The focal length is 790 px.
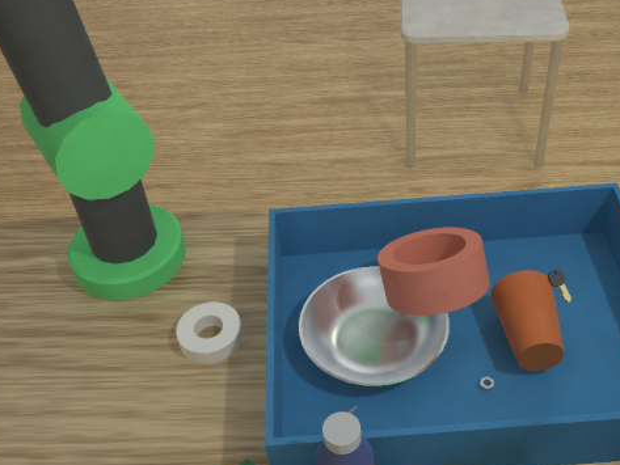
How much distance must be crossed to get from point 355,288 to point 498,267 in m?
0.171

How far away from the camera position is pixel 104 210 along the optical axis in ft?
2.834

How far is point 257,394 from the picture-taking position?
2.696 ft

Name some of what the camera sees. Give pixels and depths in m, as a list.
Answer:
- cup (530,318): 0.781 m

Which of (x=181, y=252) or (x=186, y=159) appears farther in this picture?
(x=186, y=159)

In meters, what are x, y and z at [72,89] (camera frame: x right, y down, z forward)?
(-0.225, -0.136, 0.755)

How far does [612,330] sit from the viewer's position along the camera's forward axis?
0.834m

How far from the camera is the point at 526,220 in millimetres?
919

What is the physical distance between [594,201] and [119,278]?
551mm

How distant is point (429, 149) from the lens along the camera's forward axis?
7.920 ft

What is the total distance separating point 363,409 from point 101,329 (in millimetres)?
315

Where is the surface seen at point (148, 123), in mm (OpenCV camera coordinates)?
(-533, -360, 2622)

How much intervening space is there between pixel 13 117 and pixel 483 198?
220.6 centimetres

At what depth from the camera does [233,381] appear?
836mm

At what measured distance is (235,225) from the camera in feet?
3.289

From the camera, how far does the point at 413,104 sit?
7.202 feet
